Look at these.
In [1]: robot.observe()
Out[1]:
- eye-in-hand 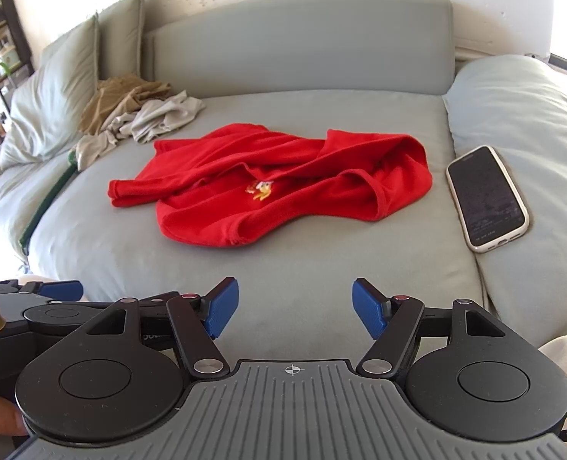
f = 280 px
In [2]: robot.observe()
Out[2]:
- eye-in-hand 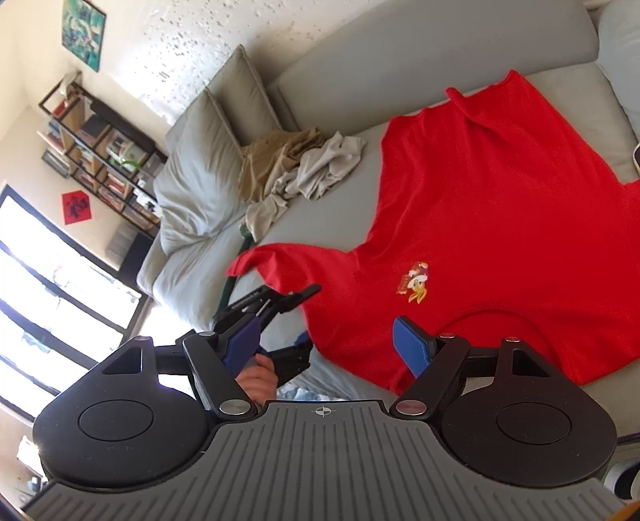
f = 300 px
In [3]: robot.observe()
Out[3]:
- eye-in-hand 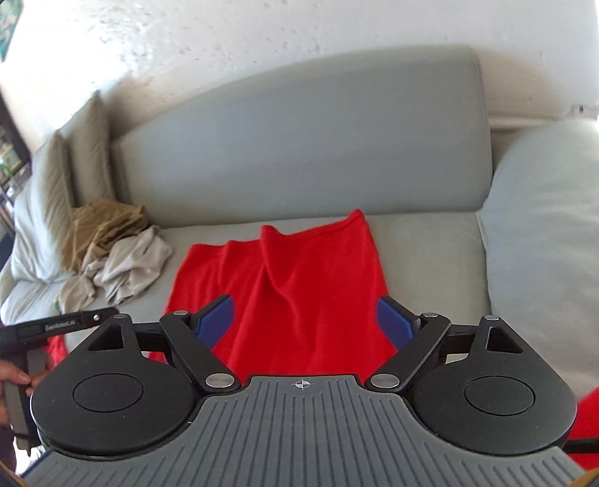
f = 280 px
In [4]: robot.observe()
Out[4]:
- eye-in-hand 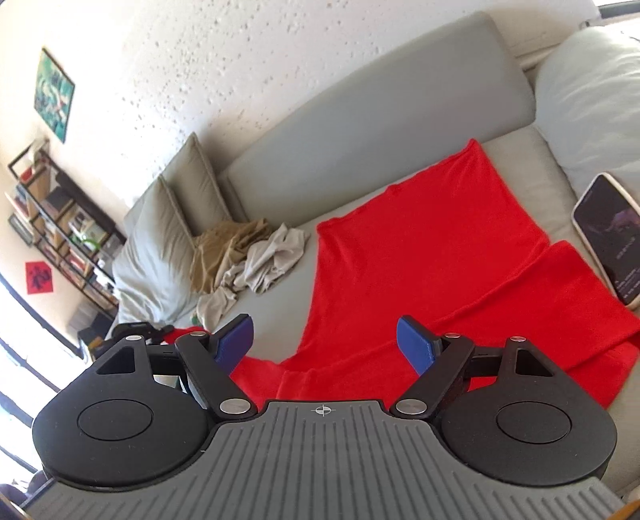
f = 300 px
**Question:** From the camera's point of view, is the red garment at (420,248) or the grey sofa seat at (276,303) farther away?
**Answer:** The grey sofa seat is deeper.

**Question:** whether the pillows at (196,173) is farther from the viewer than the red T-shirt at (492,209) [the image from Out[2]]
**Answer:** yes

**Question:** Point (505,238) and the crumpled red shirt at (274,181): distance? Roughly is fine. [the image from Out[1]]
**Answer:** roughly 29 centimetres

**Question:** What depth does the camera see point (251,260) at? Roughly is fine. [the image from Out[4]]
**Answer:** I'd estimate 72 centimetres.

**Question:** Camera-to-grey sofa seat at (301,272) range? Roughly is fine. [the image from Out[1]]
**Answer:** 27 centimetres.

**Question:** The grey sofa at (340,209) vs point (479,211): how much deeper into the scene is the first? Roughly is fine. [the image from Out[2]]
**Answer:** About 23 centimetres.

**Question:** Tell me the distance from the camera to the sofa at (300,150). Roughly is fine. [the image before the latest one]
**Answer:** Depth: 45 centimetres.

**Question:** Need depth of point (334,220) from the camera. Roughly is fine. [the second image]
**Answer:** 56 centimetres, roughly.

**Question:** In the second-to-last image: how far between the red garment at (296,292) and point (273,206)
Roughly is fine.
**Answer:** ~20 centimetres

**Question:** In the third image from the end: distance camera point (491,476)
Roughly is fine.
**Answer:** Maybe 4 centimetres.

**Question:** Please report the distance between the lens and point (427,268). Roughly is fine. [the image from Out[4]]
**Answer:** 40 centimetres from the camera.

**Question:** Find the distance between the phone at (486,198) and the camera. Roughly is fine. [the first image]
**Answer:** Depth: 28 centimetres.

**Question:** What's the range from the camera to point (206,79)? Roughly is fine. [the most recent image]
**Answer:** Looks like 78 centimetres.

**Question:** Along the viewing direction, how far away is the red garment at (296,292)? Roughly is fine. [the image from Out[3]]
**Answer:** It's about 37 centimetres away.

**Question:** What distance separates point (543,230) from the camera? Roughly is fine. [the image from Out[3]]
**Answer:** Estimated at 24 centimetres.

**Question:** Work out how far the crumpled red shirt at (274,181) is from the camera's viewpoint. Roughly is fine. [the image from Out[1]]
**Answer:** Somewhere near 36 centimetres.

